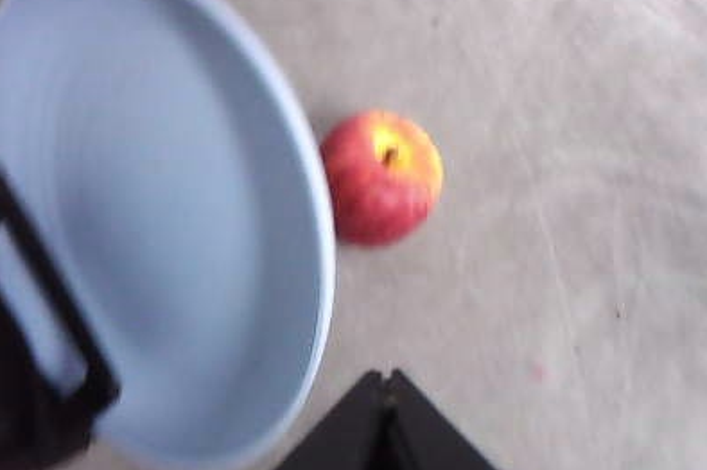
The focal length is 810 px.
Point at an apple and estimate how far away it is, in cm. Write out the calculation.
Pixel: (379, 158)
Opposite edges: (372, 112), (397, 238)
Apparent span = sqrt((397 - 372)^2 + (238 - 112)^2) = 128 px
Actual span ≈ 7.3 cm
Depth = focal length * actual span / apparent span = 810 * 7.3 / 128 = 46.2 cm
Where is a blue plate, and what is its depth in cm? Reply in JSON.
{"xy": [144, 128], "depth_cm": 33.4}
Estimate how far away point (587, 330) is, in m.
0.546
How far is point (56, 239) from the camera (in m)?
0.379
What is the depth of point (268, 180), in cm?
29.9
